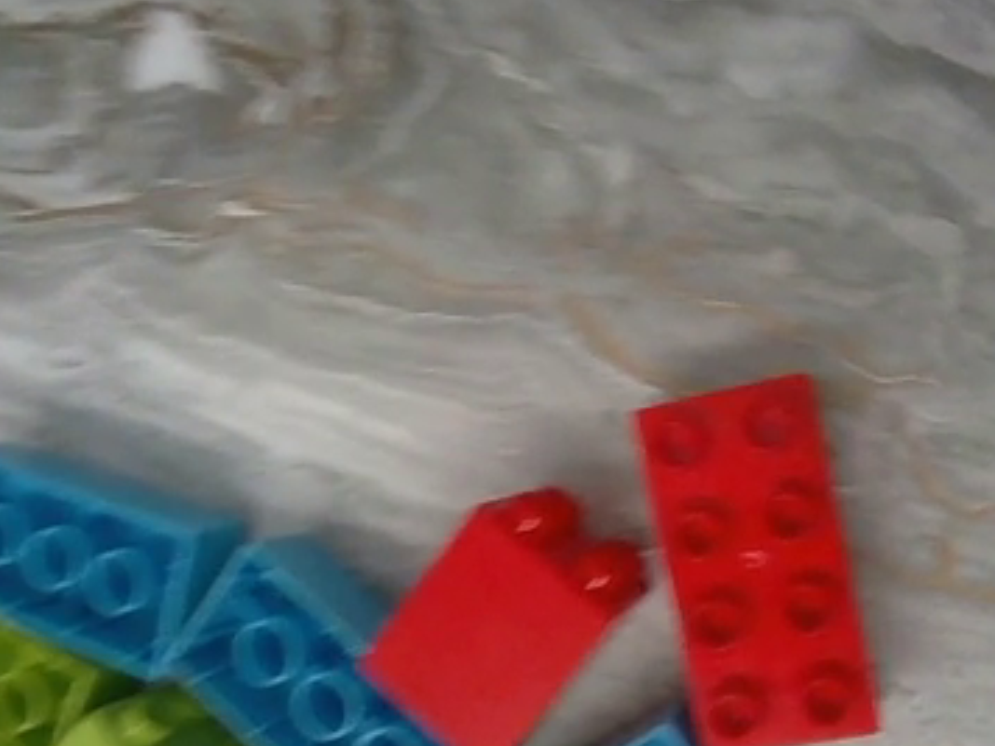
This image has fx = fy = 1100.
1. A card covers exactly one half of the image, right or left. Which half must it be if the red rectangular plastic brick @ x=733, y=459 is showing?
left
2. For someone behind the camera facing the same way, is the red rectangular plastic brick @ x=733, y=459 on their right-hand side?
yes
3. Suppose a half-photo thumbnail must exclude the small blue brick @ x=93, y=560. Which half, left or right, should it show?
right
